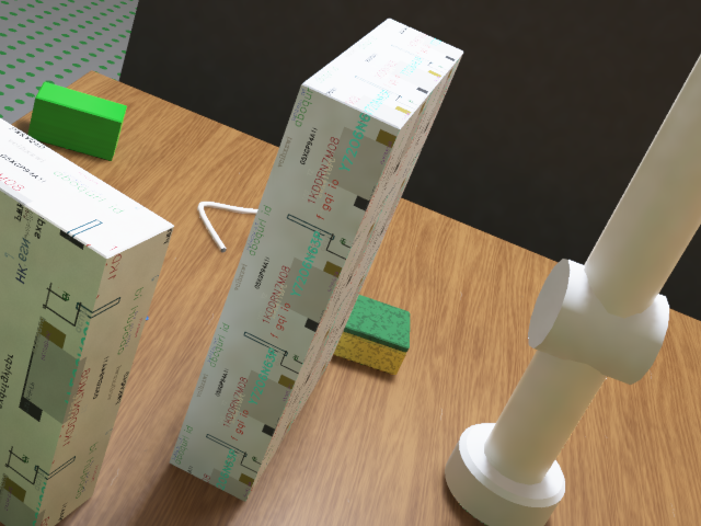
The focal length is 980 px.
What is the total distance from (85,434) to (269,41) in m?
0.759

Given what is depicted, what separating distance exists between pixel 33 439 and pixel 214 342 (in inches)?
4.73

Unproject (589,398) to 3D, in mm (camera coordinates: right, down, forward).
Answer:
(159, 90, 655)

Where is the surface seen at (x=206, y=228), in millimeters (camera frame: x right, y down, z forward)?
(-132, -32, 893)

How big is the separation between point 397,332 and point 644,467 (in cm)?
23.7

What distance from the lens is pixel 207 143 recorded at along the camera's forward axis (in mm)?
1045

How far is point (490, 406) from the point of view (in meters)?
0.817

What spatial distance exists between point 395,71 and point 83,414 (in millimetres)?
260

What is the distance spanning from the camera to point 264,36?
1194 mm

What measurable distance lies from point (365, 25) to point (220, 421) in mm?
684

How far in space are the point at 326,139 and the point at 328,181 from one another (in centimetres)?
2.3

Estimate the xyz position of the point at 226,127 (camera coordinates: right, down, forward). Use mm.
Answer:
(-139, -151, 1094)

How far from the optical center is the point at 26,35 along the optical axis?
2705 millimetres

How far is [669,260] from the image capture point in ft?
1.968

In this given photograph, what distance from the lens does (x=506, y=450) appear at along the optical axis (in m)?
0.682

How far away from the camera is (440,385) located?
0.817 metres

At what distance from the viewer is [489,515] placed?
683 mm

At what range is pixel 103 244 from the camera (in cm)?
45.6
